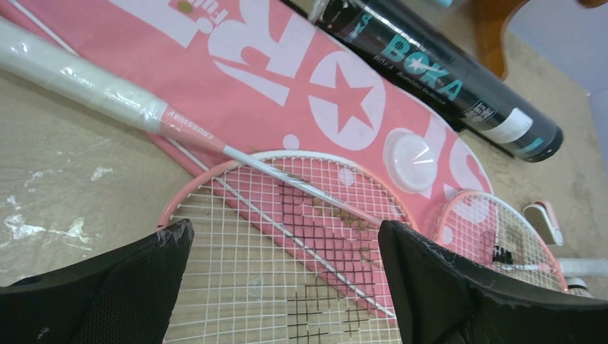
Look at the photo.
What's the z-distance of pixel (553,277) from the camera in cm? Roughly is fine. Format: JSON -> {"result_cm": 40}
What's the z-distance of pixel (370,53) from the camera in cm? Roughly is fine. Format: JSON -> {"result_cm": 32}
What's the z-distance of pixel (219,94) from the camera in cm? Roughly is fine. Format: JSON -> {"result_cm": 24}
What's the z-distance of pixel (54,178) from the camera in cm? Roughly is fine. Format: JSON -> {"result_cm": 19}
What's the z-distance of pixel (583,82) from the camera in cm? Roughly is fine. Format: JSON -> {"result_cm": 73}
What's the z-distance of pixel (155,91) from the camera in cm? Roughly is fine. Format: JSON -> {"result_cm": 22}
